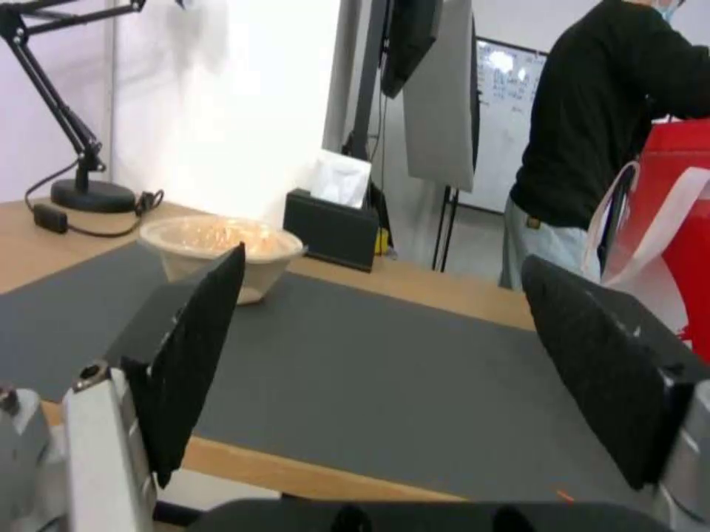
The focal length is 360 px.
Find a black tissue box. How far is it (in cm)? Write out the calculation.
Position in the image: (339, 233)
Edge pixels: (284, 217), (375, 242)
Size in pixels = sqrt((375 - 284)^2 + (242 - 217)^2) = 94 px
True size ≈ 19.3 cm
Distance = focal length * true size / size in pixels = 360 * 19.3 / 94 = 73.9 cm
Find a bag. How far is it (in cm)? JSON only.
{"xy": [659, 253], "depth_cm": 37.9}
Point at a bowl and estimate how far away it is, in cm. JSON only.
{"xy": [211, 237], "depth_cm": 51.7}
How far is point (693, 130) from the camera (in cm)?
37.5
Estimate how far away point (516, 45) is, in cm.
278.3
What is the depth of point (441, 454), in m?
0.32
